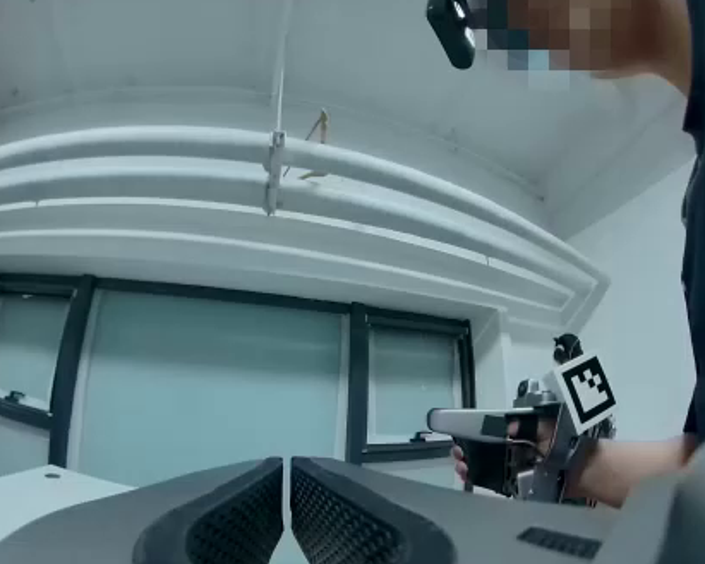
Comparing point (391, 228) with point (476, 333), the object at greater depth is point (476, 333).
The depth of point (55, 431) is 0.6 meters.
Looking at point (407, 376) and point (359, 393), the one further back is point (407, 376).
